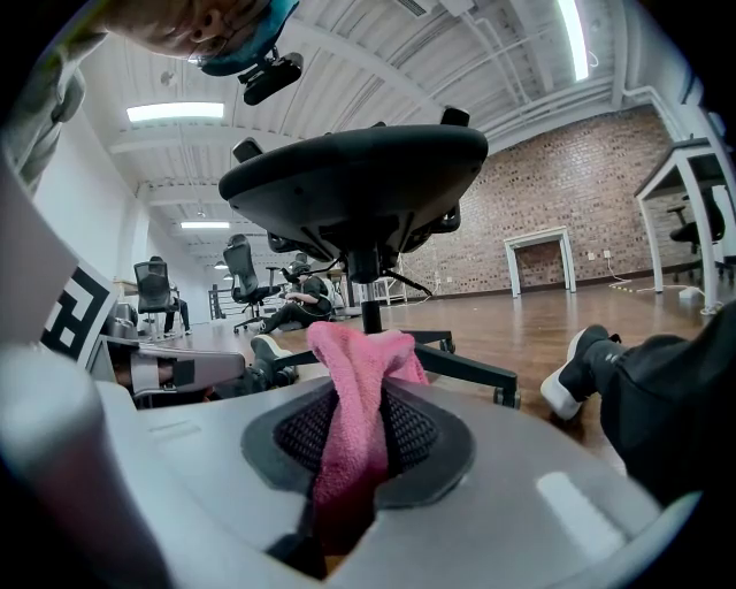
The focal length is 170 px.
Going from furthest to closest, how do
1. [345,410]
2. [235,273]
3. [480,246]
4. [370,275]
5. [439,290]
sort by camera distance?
[439,290] > [480,246] > [235,273] > [370,275] > [345,410]

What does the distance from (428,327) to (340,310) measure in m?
1.349

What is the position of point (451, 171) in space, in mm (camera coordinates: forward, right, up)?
(230, 137, 193)

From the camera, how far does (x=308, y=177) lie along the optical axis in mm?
216

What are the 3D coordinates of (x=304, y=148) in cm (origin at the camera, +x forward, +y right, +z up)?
(19.1, -8.4, 19.7)

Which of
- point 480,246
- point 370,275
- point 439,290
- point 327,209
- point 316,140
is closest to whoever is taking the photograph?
point 316,140

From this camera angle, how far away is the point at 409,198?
0.903 ft

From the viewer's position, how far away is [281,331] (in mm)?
1671

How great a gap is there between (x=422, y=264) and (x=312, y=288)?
2.414 metres

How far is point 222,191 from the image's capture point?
227 millimetres

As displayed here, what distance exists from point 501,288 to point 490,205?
1.395 metres

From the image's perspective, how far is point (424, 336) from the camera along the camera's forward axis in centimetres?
53.9

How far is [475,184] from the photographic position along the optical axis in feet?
8.111

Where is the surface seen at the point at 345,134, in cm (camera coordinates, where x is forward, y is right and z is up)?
(18.7, -2.7, 21.4)

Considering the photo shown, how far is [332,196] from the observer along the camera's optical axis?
25.7 cm

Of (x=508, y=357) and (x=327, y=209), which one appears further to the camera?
(x=508, y=357)

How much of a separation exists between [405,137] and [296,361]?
0.579 m

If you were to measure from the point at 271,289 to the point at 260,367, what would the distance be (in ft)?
5.669

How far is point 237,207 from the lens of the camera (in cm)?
26.2

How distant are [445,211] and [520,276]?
2.739 meters

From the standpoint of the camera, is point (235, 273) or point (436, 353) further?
point (235, 273)

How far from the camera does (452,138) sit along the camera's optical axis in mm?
187

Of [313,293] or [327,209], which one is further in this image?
[313,293]
